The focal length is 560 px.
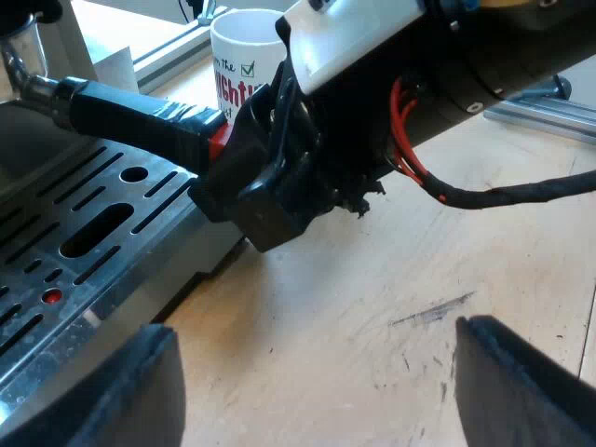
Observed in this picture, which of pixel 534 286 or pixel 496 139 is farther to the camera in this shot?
pixel 496 139

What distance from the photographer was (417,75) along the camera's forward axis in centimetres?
21.2

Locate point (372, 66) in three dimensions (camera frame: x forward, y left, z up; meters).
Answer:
(0.211, -0.025, 0.064)

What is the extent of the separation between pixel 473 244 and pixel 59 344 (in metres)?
0.301

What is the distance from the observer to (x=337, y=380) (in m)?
0.345

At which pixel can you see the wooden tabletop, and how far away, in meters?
[391, 280], 0.409 meters

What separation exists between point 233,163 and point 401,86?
0.260 feet

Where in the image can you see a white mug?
(244, 56)

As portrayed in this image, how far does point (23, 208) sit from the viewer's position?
0.369 meters

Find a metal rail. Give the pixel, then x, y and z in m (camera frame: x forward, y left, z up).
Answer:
(549,115), at (0.553, -0.237, 0.118)

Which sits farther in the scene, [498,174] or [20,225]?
[498,174]

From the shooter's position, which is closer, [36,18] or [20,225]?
[36,18]

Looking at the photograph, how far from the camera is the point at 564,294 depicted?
0.405m

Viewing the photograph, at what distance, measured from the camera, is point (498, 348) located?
99 millimetres

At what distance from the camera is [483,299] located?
1.308 feet

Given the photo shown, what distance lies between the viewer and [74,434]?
0.252 feet

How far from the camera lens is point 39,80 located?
0.921 feet

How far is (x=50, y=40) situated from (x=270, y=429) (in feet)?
0.949

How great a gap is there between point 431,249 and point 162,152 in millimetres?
243

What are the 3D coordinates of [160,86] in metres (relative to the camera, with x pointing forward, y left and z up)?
(0.614, 0.157, 0.164)
